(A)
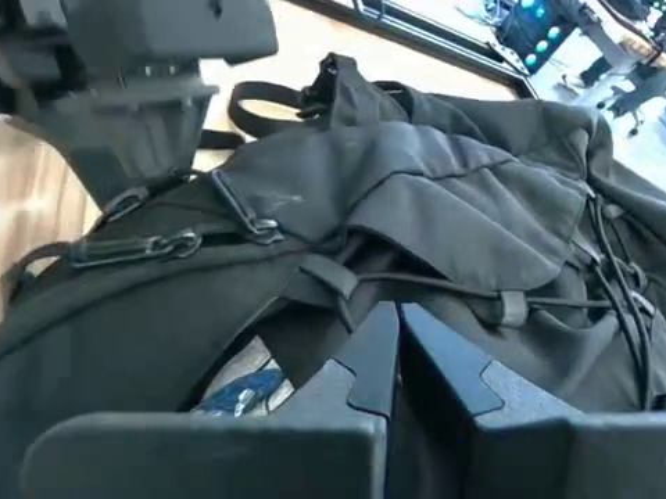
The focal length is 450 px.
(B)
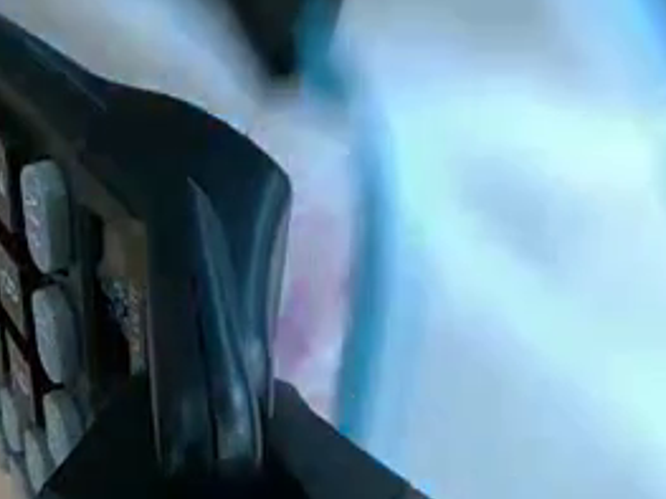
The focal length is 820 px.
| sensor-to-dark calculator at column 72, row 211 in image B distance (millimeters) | 106 |
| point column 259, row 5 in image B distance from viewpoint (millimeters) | 187 |
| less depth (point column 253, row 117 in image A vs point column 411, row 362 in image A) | point column 411, row 362 in image A |
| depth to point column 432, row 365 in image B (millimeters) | 323 |
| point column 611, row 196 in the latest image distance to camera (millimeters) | 391 |
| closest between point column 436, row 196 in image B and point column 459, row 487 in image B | point column 459, row 487 in image B |
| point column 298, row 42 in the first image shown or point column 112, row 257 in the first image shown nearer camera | point column 112, row 257 in the first image shown |
